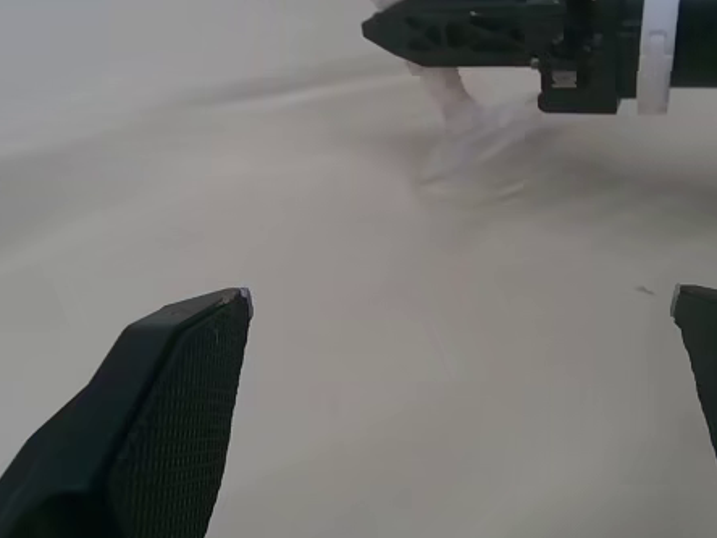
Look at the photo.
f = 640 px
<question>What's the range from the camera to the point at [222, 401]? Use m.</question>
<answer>Roughly 0.09 m from the viewpoint.</answer>
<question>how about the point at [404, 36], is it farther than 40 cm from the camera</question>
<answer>No.</answer>
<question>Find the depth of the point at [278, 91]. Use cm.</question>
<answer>Roughly 34 cm.</answer>
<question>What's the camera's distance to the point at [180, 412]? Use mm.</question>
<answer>Maybe 74 mm.</answer>
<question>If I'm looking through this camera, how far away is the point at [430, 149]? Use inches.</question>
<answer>11 in or so.</answer>
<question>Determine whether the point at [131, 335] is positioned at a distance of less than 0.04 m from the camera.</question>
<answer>No.</answer>
